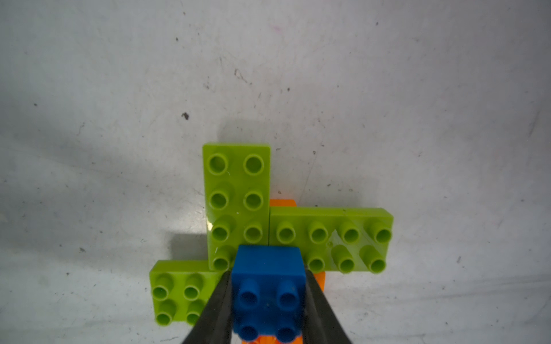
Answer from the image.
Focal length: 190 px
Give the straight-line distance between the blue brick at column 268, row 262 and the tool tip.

1.7 cm.

